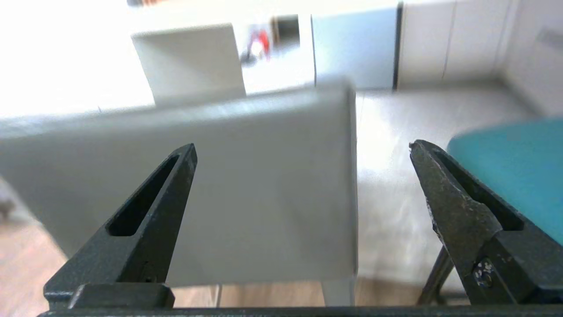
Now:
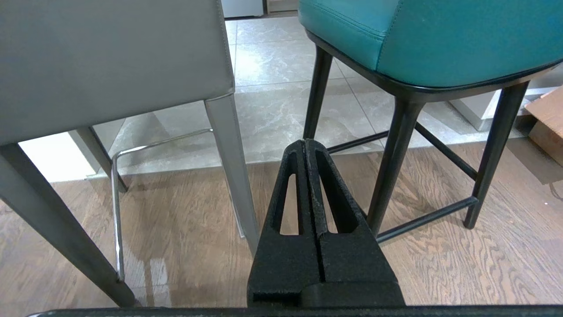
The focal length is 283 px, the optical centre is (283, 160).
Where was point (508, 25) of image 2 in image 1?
out of view
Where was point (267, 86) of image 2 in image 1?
[389, 173]
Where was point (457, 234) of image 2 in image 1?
out of view
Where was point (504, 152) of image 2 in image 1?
out of view
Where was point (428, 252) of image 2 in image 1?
out of view
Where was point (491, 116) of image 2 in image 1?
out of view
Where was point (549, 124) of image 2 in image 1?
out of view
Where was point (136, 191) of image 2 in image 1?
hidden
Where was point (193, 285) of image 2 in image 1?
out of view
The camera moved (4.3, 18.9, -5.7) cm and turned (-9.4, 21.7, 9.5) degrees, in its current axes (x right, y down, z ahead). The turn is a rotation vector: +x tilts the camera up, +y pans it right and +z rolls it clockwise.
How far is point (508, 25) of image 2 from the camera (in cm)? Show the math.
Match in image 1: out of view, so can't triangulate
Depth ≈ 33.7 cm
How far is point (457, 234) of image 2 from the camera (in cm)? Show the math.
Match in image 1: out of view, so can't triangulate
Depth ≈ 82.9 cm
